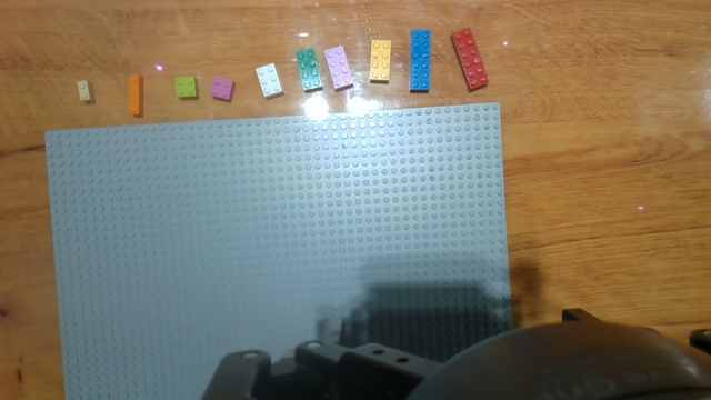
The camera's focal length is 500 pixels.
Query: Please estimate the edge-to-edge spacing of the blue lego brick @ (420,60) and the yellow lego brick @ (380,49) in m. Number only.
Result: 0.017
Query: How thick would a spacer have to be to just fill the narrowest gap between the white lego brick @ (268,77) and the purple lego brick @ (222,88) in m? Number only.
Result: 0.021
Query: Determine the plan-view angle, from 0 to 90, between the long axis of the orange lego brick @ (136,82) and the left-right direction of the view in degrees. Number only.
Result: 90
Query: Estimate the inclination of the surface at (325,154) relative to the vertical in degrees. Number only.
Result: 89
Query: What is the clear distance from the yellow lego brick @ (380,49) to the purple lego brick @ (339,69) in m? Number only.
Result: 0.015
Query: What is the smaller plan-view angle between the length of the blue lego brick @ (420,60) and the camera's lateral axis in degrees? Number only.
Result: 90
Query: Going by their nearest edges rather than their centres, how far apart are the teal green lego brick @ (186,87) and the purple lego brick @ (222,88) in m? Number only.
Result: 0.013
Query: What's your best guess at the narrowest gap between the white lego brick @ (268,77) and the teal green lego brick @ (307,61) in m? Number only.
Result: 0.017
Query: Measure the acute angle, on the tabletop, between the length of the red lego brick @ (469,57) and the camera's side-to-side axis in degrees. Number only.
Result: 70
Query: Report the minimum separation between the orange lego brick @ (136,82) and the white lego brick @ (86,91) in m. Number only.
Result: 0.032
